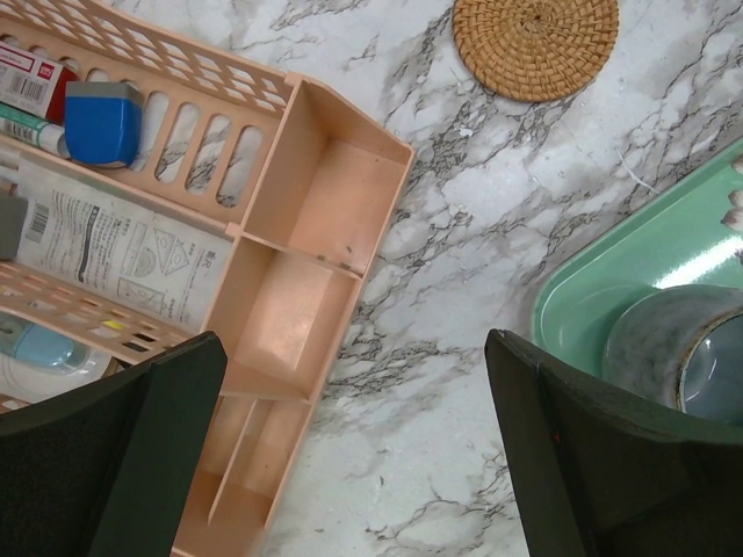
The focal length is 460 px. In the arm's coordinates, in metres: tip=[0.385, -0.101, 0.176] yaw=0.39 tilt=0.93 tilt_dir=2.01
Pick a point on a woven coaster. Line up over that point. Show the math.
Woven coaster: at (529, 49)
Going straight down, the gripper lands at: (378, 325)
Error right in the image: about 0.103 m
Error up in the image: about 0.180 m
Image right, in the arm's axes = (cos(yaw), sin(yaw)) = (cos(0.39), sin(0.39)) = (0.925, 0.380)
Image up, in the arm's axes = (-sin(yaw), cos(yaw)) = (-0.380, 0.925)
Move = error right * image right + error up * image up = 0.103 * (0.925, 0.380) + 0.180 * (-0.380, 0.925) = (0.027, 0.206) m
New position = tip + move = (0.385, -0.101) + (0.027, 0.206) = (0.412, 0.105) m
Length of the move = sqrt(0.027^2 + 0.206^2) = 0.208 m
Lined up to begin with (within 0.02 m)? 0.208 >= 0.02, so no
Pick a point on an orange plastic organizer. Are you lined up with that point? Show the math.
Orange plastic organizer: at (305, 225)
Going straight down, the gripper lands at: (378, 325)
Error right in the image: about -0.048 m
Error up in the image: about 0.067 m
Image right, in the arm's axes = (cos(yaw), sin(yaw)) = (cos(0.39), sin(0.39)) = (0.925, 0.380)
Image up, in the arm's axes = (-sin(yaw), cos(yaw)) = (-0.380, 0.925)
Move = error right * image right + error up * image up = -0.048 * (0.925, 0.380) + 0.067 * (-0.380, 0.925) = (-0.070, 0.044) m
New position = tip + move = (0.385, -0.101) + (-0.070, 0.044) = (0.315, -0.057) m
Length of the move = sqrt((-0.070)^2 + 0.044^2) = 0.083 m
Lined up (within 0.02 m)? 0.083 >= 0.02, so no
